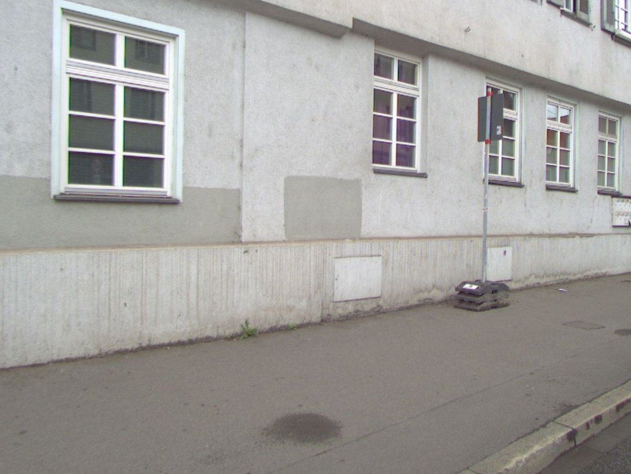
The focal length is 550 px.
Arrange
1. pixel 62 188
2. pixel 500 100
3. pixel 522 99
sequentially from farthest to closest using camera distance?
1. pixel 522 99
2. pixel 500 100
3. pixel 62 188

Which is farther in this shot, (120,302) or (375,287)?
(375,287)

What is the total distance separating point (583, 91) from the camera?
1061 cm

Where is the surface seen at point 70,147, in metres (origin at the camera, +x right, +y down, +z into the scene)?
(-2.22, -0.78, 5.06)

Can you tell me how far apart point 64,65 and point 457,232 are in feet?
18.9

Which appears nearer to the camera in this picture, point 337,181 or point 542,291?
point 337,181

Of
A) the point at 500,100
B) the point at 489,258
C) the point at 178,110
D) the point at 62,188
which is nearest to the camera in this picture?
the point at 62,188

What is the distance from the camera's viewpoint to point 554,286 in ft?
32.0

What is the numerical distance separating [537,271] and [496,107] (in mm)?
3334

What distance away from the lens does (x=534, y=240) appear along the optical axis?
958 centimetres

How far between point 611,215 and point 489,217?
4406 millimetres

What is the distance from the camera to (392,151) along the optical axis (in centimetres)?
769

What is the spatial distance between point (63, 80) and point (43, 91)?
22 centimetres

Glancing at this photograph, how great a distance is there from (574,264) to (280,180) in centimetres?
693

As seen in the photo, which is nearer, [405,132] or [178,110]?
[178,110]

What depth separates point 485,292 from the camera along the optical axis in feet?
24.9

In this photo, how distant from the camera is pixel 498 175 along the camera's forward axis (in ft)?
30.2

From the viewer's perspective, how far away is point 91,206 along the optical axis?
5093mm

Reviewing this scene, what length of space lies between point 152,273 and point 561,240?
25.7ft

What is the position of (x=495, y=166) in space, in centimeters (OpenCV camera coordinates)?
(298, -113, 904)

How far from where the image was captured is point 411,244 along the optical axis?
7.58 meters

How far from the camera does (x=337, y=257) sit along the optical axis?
22.2 feet

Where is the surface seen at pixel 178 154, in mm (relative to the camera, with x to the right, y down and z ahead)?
(-1389, -800, 5624)
